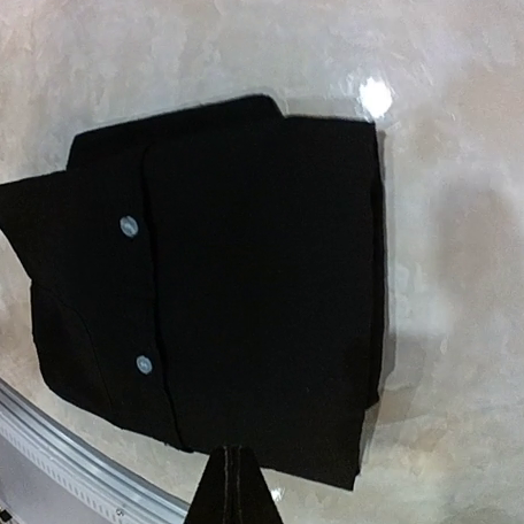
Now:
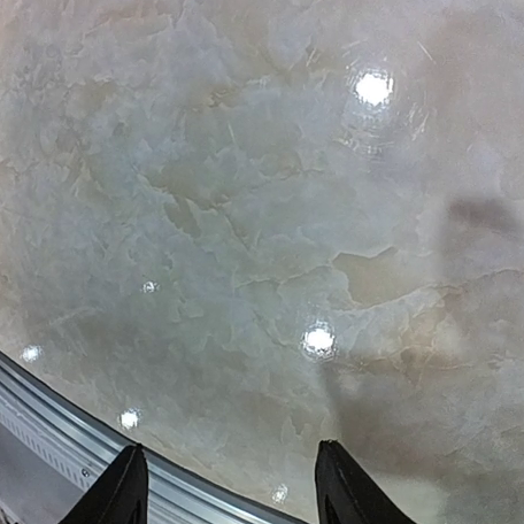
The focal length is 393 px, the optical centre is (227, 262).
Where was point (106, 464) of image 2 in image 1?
[138, 506]
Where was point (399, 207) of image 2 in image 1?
[419, 355]
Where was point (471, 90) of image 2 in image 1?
[497, 266]
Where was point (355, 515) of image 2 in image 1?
on the gripper
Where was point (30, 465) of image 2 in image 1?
[58, 498]
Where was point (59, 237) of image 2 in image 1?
hidden
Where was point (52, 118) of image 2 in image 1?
hidden
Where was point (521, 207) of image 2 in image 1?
[518, 360]
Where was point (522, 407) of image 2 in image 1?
[499, 493]
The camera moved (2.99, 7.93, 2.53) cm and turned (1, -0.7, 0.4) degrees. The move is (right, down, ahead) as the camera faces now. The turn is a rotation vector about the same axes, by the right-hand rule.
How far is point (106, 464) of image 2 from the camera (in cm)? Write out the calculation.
Match in image 1: (138, 506)
Lens distortion: too large to triangulate
Depth by eye ≈ 34.0 cm
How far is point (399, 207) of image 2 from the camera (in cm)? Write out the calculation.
Match in image 1: (419, 355)
Lens distortion: too large to triangulate
Depth by eye ≈ 16.7 cm
